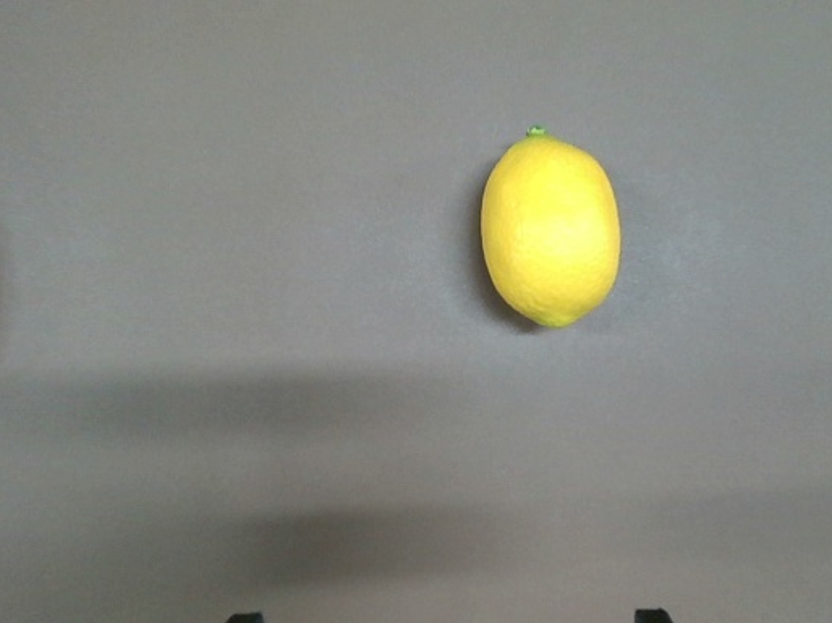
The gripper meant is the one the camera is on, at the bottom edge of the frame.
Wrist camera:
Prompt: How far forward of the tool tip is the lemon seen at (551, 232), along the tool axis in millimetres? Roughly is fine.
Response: 93 millimetres

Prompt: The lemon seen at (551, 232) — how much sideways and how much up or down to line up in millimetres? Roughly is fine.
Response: 34 millimetres right, then 111 millimetres up

